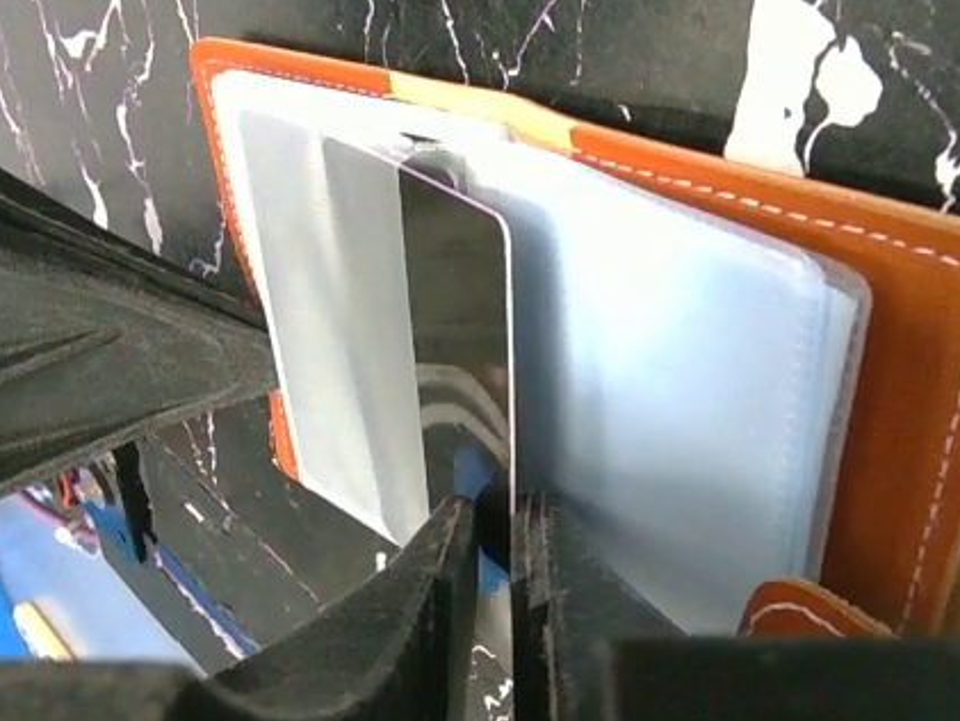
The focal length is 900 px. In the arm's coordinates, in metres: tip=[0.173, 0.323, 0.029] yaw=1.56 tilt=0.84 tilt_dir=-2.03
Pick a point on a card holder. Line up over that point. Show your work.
Card holder: at (947, 279)
Where the gripper would land: (497, 508)
Offset right in the image ≈ 0.059 m
Offset up in the image ≈ 0.059 m
Image right, in the arm's axes = (cos(yaw), sin(yaw)) = (cos(1.56), sin(1.56)) = (0.011, 1.000)
Image up, in the arm's axes = (-sin(yaw), cos(yaw)) = (-1.000, 0.011)
Move = offset right × image right + offset up × image up = 0.059 × (0.011, 1.000) + 0.059 × (-1.000, 0.011) = (-0.058, 0.060) m
Goal = tip + move = (0.173, 0.323) + (-0.058, 0.060) = (0.115, 0.383) m
Length of the move = √((-0.058)² + 0.060²) = 0.083 m
Lined up already (within 0.02 m)? 0.083 ≥ 0.02, so no
